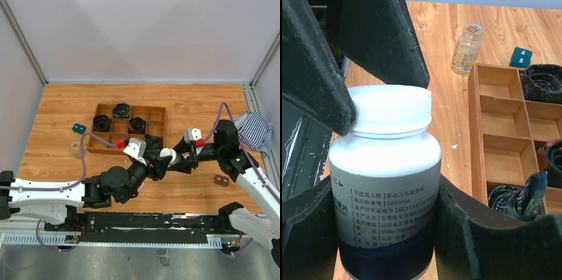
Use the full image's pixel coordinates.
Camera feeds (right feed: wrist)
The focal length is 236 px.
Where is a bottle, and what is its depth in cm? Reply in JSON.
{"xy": [386, 200], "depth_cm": 8.8}
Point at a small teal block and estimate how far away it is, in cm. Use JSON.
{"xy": [520, 57], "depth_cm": 52.5}
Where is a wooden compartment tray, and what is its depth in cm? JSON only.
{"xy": [478, 129], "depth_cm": 39.4}
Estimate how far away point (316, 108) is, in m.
0.08
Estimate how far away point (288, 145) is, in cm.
41.5
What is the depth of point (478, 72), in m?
0.49
